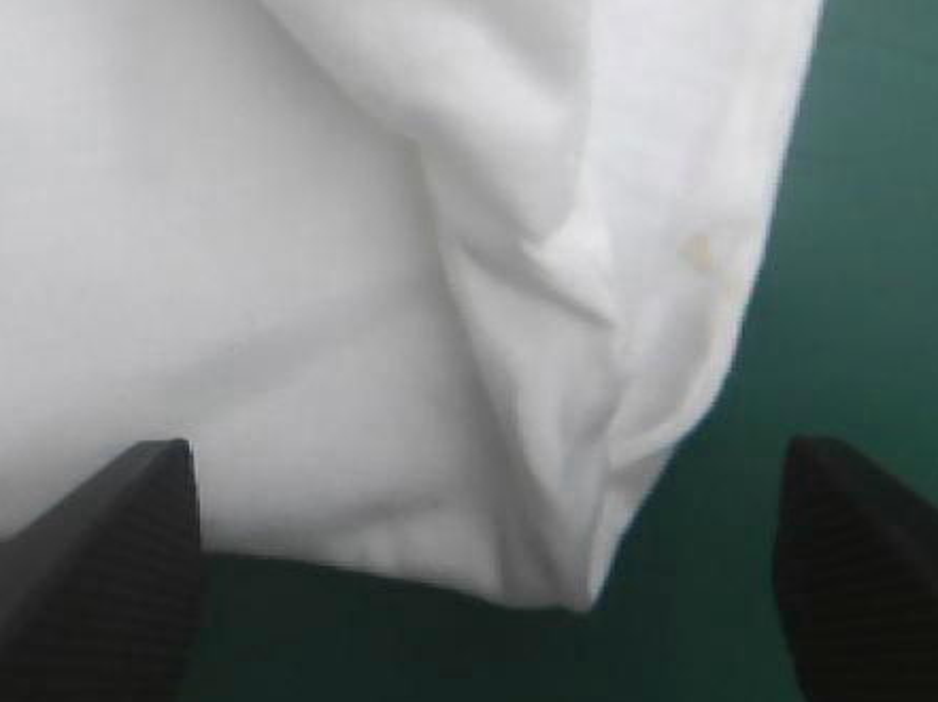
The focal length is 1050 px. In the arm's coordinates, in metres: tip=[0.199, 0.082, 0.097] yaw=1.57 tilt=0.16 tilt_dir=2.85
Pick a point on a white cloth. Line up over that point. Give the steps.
White cloth: pixel (317, 128)
Where the gripper would land: (474, 453)
Error right in the image ≈ -0.021 m
Error up in the image ≈ 0.042 m
Image right, in the arm's axes = (cos(yaw), sin(yaw)) = (cos(1.57), sin(1.57)) = (0.001, 1.000)
Image up, in the arm's axes = (-sin(yaw), cos(yaw)) = (-1.000, 0.001)
Move = error right × image right + error up × image up = -0.021 × (0.001, 1.000) + 0.042 × (-1.000, 0.001) = (-0.042, -0.021) m
New position = tip + move = (0.199, 0.082) + (-0.042, -0.021) = (0.157, 0.061) m
Length of the move = √((-0.042)² + (-0.021)²) = 0.047 m
Lined up before the move (within 0.02 m)? 0.047 ≥ 0.02, so no
